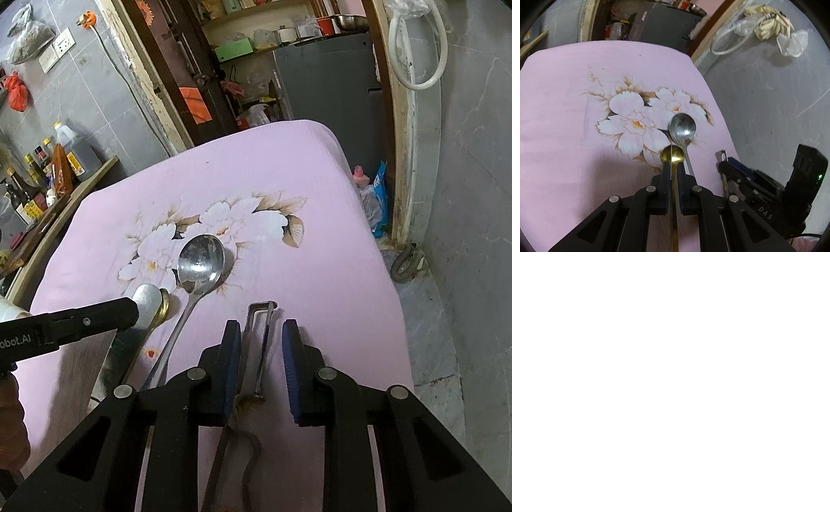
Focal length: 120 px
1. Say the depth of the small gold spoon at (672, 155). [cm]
13.1
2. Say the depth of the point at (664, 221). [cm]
10.3
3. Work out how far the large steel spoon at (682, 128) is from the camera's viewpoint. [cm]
15.6
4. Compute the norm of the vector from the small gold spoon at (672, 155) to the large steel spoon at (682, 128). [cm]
4.2
